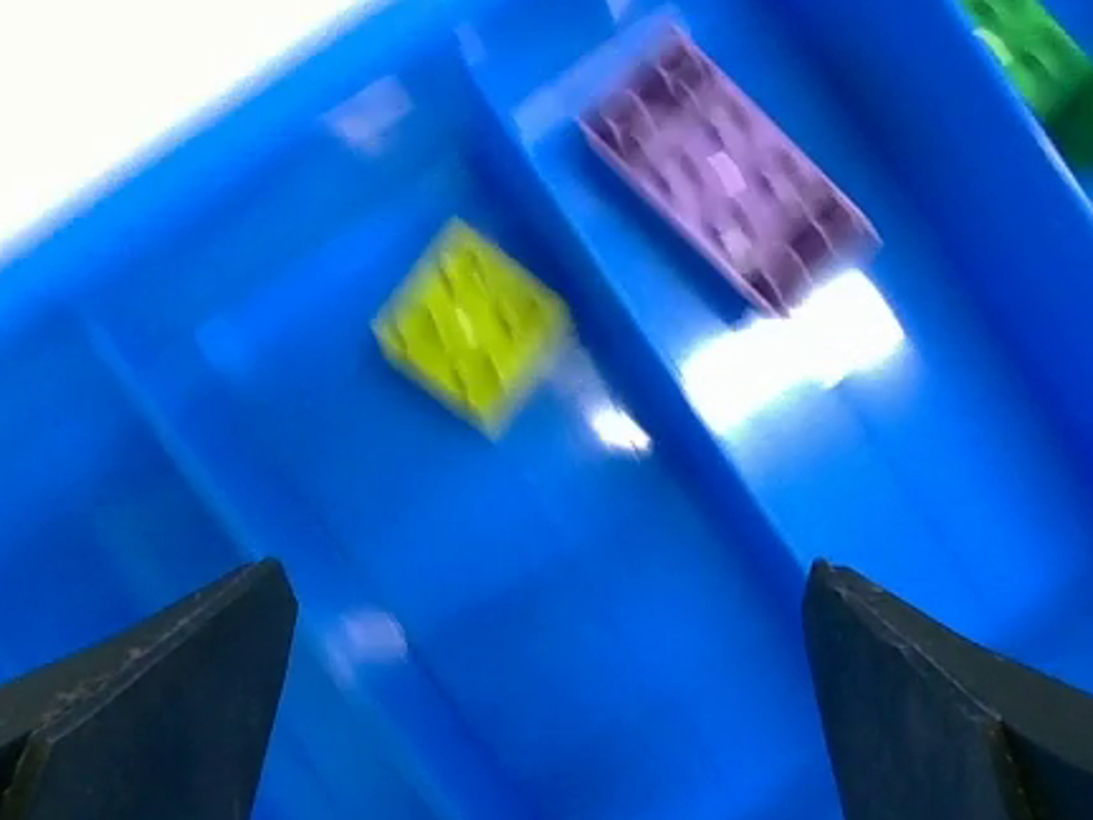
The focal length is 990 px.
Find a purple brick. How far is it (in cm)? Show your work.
Pixel: (676, 130)
Edges: (627, 78), (821, 272)
Size in the image = sqrt((821 - 627)**2 + (272 - 78)**2) = 274 px
Actual size ~ 6.0 cm
Distance from the camera = focal length * actual size / size in the image = 990 * 6.0 / 274 = 21.7 cm
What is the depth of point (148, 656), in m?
0.105
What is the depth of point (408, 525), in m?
0.234
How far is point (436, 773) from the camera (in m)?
0.191
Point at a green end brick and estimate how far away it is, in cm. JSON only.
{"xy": [1038, 54], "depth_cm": 22.0}
